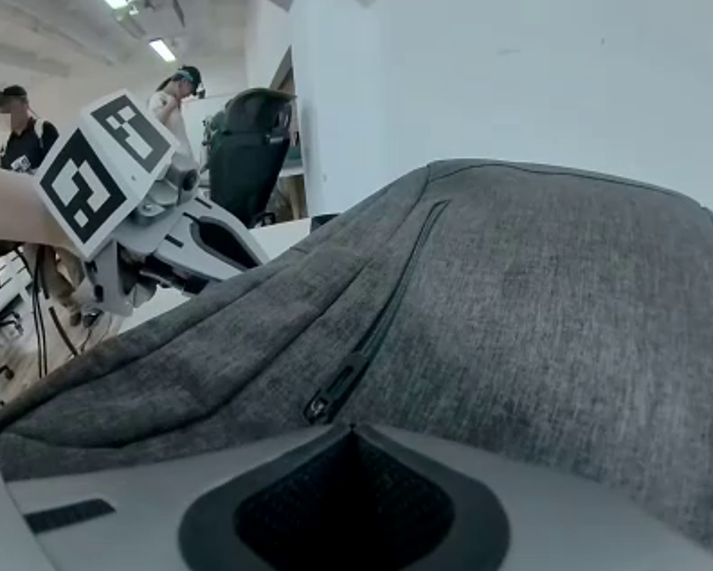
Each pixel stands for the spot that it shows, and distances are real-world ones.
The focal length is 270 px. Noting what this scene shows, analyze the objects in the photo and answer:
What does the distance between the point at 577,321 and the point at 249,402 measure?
0.478ft

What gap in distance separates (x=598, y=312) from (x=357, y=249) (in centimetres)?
13.9

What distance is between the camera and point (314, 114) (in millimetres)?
861

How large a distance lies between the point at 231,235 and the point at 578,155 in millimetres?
477

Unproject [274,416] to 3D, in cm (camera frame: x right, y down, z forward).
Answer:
(-3.8, 6.1, 11.6)

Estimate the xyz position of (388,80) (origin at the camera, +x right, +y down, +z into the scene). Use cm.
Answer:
(10.1, -63.0, 71.3)

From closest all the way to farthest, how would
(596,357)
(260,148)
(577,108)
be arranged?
(596,357), (577,108), (260,148)

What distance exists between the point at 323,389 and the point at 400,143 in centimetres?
81.6

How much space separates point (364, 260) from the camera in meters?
0.17

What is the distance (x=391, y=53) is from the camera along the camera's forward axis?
2.134 ft

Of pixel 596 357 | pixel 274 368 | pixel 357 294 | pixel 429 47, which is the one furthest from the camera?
pixel 429 47

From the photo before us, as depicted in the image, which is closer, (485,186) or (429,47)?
(485,186)

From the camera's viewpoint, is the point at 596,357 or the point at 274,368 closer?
the point at 596,357

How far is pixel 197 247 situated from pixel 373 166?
0.89 metres

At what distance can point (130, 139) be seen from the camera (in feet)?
0.41

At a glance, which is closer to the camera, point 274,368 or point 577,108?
point 274,368

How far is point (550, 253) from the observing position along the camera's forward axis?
0.11 m

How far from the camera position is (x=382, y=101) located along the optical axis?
778mm

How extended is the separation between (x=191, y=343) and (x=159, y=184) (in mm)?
120

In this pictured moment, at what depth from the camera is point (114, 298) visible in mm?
153

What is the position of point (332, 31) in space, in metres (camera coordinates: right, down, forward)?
(-0.074, -0.839, 0.696)

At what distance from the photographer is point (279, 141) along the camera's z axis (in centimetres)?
94.4

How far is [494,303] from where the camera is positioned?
0.362ft
